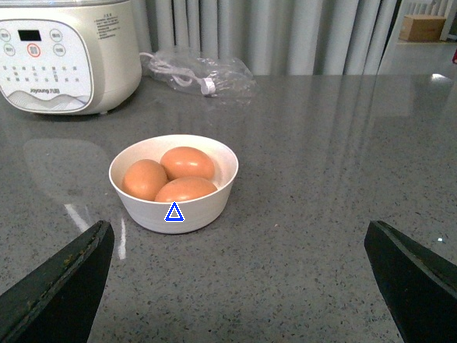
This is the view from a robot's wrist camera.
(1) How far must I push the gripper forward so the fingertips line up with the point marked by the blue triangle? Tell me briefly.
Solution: 11.4 cm from the fingertips.
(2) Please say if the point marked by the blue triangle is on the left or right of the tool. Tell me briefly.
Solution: It's left for the point marked by the blue triangle.
